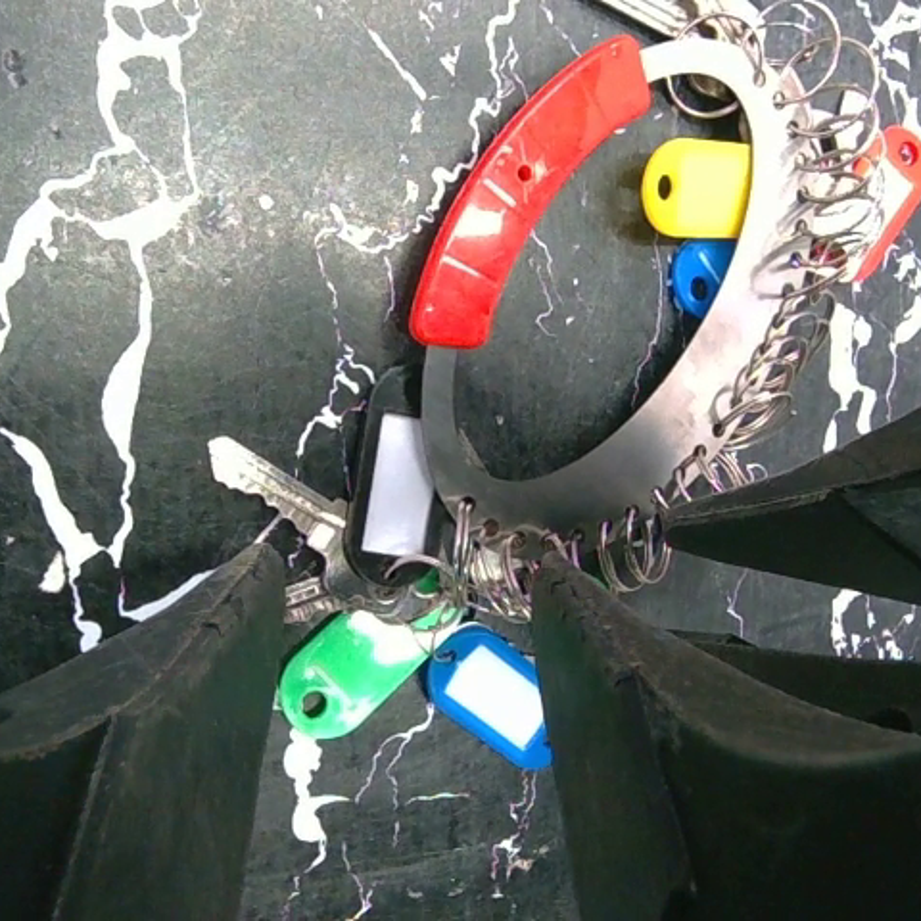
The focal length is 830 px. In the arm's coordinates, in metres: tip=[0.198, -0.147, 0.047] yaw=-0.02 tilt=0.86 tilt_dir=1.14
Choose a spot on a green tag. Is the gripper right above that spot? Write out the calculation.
Green tag: pixel (361, 657)
Going straight down, the gripper lands at: (350, 540)
Error right in the picture ≈ 0.004 m
Error up in the picture ≈ -0.026 m
Picture right, in the arm's axes = (cos(yaw), sin(yaw)) = (cos(-0.02), sin(-0.02)) = (1.000, -0.020)
Picture up, in the arm's axes = (-sin(yaw), cos(yaw)) = (0.020, 1.000)
Move = error right · picture right + error up · picture up = 0.004 · (1.000, -0.020) + (-0.026) · (0.020, 1.000) = (0.003, -0.026) m
Target = tip + move = (0.198, -0.147) + (0.003, -0.026) = (0.201, -0.173) m
Distance to move = √(0.003² + (-0.026)²) = 0.026 m
Lined up (within 0.02 m)? 0.026 ≥ 0.02, so no
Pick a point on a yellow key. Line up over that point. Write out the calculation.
Yellow key: pixel (693, 183)
Going straight down, the gripper lands at: (350, 540)
Error right in the picture ≈ 0.083 m
Error up in the picture ≈ 0.080 m
Picture right, in the arm's axes = (cos(yaw), sin(yaw)) = (cos(-0.02), sin(-0.02)) = (1.000, -0.020)
Picture up, in the arm's axes = (-sin(yaw), cos(yaw)) = (0.020, 1.000)
Move = error right · picture right + error up · picture up = 0.083 · (1.000, -0.020) + 0.080 · (0.020, 1.000) = (0.085, 0.078) m
Target = tip + move = (0.198, -0.147) + (0.085, 0.078) = (0.283, -0.069) m
Distance to move = √(0.085² + 0.078²) = 0.115 m
Lined up to begin with (within 0.02 m)? 0.115 ≥ 0.02, so no
